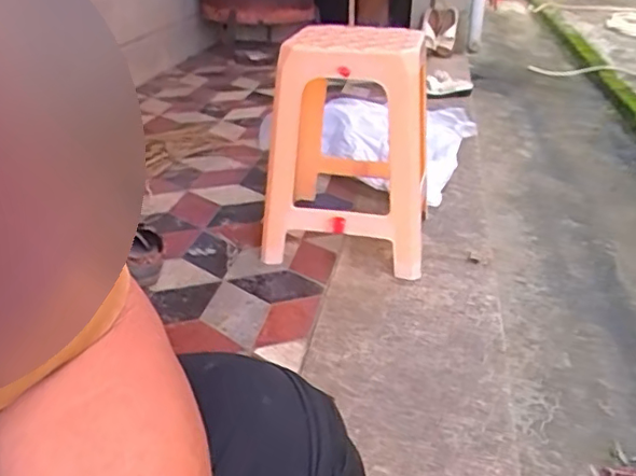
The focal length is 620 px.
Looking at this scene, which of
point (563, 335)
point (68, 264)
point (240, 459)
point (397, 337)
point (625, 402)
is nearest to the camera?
point (240, 459)

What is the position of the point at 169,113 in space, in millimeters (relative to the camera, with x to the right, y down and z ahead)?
(-530, -446, 2207)

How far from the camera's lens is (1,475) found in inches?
9.45

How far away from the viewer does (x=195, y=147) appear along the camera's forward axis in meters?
1.835

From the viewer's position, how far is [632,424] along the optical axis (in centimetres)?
116.7

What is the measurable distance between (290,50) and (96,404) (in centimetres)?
94.5

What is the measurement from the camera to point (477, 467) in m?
0.824

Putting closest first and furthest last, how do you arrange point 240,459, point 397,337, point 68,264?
1. point 240,459
2. point 397,337
3. point 68,264

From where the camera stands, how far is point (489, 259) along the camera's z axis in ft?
4.253

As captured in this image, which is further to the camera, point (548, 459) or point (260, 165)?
point (260, 165)

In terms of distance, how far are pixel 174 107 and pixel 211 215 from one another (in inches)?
34.59

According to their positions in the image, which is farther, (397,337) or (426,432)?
(397,337)

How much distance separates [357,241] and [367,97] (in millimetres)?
959

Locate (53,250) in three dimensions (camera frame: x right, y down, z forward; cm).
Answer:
(-68.1, 3.2, 158.8)

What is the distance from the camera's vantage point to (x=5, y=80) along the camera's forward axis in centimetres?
144.4

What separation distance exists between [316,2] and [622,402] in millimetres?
1994

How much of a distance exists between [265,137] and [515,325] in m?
0.864

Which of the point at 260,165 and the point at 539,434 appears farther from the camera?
the point at 260,165

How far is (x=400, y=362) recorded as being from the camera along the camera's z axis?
3.322 ft

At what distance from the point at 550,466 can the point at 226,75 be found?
2008mm

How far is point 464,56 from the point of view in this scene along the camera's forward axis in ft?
8.633

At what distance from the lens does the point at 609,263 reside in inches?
66.13

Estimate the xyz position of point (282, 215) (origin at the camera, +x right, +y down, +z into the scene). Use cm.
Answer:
(-7.0, -4.4, 123.6)
